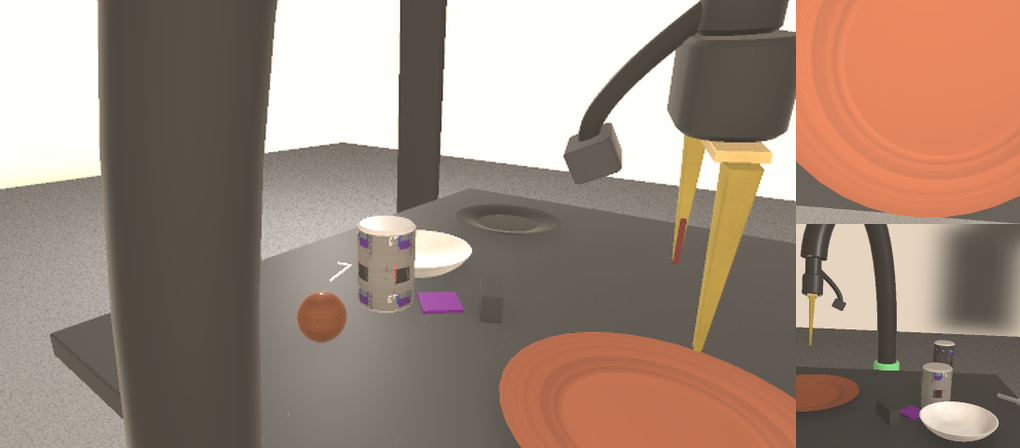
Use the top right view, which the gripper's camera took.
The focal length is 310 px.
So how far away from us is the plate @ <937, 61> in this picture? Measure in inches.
It's about 9.1 in away.
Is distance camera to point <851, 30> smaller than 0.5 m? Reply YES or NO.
YES.
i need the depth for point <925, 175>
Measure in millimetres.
It's 269 mm away.
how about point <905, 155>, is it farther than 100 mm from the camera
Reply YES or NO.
YES.
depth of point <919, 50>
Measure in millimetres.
Somewhere near 227 mm.
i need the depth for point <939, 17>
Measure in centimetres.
Approximately 21.7 cm.
